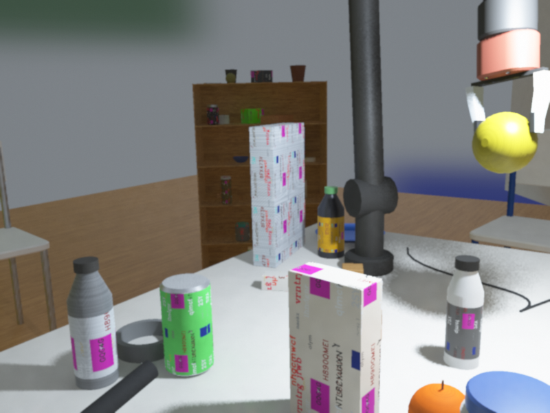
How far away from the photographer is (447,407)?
1.603ft

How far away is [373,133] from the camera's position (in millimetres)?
986

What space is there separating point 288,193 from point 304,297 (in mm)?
605

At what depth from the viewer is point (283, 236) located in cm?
111.2

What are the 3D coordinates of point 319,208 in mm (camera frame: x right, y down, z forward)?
(100, 4, 1132)

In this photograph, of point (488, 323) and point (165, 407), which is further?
point (488, 323)

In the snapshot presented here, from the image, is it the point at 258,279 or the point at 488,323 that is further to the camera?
the point at 258,279

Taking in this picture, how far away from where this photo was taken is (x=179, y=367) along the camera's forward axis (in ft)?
2.134

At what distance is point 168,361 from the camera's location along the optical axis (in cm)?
65.7

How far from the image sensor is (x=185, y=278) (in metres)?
0.670

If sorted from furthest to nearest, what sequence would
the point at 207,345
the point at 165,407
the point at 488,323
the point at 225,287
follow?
the point at 225,287 → the point at 488,323 → the point at 207,345 → the point at 165,407

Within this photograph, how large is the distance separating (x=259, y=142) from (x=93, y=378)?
1.866 feet

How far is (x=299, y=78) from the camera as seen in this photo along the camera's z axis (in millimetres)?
2692

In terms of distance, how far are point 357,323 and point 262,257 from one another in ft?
1.983

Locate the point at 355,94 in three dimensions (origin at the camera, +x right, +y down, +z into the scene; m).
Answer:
(0.159, -0.220, 0.989)

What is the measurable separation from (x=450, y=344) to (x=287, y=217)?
532 mm

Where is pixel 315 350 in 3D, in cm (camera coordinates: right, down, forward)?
(4.4, 15.2, 53.4)

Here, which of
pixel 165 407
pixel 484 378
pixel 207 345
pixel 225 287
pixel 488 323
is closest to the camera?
pixel 484 378

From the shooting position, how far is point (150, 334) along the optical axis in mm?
776

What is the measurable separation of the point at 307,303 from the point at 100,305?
265 mm

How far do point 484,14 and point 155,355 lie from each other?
0.637 metres

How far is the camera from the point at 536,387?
0.359 meters
